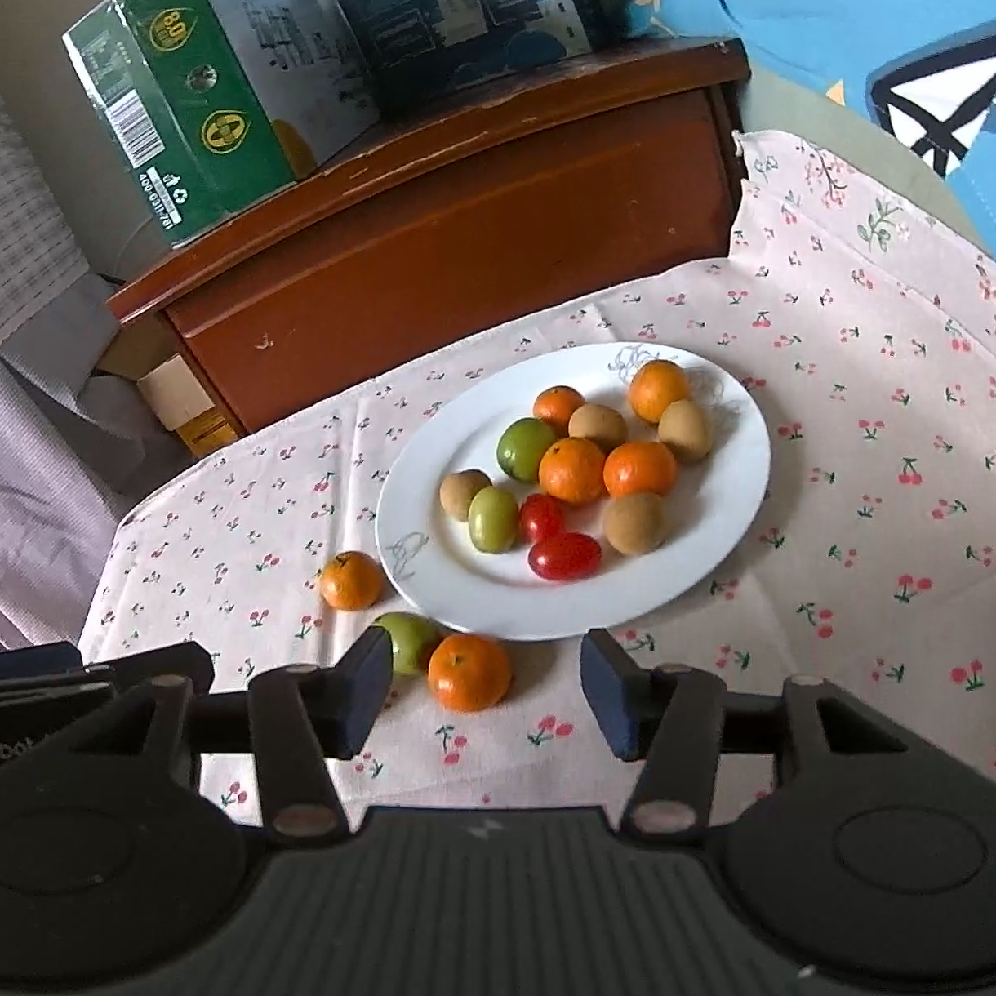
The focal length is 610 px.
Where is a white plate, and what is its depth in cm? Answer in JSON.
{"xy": [745, 473], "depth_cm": 25.6}
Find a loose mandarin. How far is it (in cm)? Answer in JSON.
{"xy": [469, 670], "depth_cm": 22.8}
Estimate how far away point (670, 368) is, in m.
0.293
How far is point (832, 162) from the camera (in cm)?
26.1
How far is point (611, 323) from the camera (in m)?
0.400
